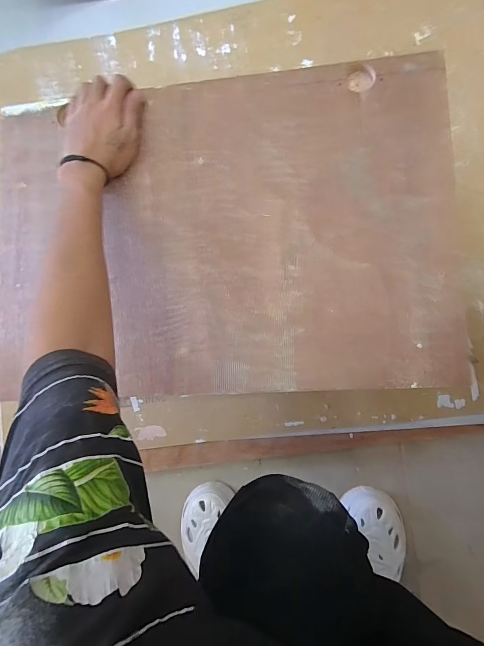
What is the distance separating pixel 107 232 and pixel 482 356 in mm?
596

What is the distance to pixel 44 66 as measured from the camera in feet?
2.216

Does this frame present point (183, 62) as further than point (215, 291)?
Yes

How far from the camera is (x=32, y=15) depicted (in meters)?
0.715

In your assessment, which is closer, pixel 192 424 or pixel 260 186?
pixel 260 186

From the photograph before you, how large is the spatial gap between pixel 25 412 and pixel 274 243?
293 mm

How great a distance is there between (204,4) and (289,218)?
76.5 centimetres

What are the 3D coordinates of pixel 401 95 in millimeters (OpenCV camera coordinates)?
(184, -260, 393)

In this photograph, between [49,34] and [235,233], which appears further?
[49,34]

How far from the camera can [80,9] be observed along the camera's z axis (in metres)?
0.735

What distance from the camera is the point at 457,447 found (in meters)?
0.542

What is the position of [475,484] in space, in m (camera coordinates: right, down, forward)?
(0.379, 0.264, 0.532)

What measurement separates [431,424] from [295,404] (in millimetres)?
222

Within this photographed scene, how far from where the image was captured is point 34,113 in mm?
449

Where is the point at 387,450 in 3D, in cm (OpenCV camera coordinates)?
(25.0, 21.9, 56.5)

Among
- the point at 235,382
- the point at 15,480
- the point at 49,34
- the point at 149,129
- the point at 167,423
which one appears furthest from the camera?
the point at 49,34

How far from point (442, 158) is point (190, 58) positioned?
53.1 cm

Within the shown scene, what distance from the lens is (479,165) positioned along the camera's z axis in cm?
57.6

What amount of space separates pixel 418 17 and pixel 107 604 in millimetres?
909

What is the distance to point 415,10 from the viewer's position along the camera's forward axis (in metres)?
0.623

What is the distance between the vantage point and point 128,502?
0.207 m

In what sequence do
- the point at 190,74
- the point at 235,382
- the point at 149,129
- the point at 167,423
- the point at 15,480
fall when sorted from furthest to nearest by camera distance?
the point at 190,74 → the point at 167,423 → the point at 149,129 → the point at 235,382 → the point at 15,480

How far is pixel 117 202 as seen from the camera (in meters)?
0.418
